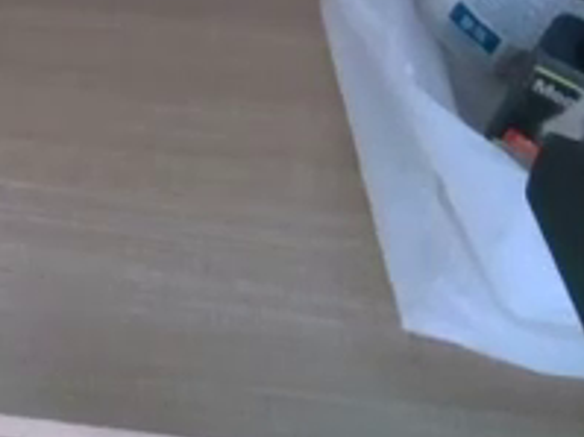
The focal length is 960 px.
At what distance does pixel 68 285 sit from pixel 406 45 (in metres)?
0.199

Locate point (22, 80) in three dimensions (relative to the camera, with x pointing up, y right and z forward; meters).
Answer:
(0.078, -0.152, 0.537)

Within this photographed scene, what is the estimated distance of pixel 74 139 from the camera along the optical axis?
521 millimetres

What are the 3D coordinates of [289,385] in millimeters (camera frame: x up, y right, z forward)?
(-78, -3, 465)

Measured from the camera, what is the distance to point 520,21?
1.817 feet

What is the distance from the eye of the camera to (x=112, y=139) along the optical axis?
1.727 ft

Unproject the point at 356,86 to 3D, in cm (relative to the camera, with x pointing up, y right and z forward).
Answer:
(6.8, 3.0, 52.7)

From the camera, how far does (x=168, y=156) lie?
527 millimetres

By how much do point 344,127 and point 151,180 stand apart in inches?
4.55

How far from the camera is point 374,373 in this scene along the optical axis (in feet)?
1.566

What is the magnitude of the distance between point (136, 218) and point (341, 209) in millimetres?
108

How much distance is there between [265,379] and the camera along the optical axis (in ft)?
1.524

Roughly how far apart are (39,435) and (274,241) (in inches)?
6.10

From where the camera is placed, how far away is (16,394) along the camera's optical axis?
0.433 metres

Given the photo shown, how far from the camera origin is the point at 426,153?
0.460 m

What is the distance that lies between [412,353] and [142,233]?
0.142 m

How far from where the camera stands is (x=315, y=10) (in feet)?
2.010
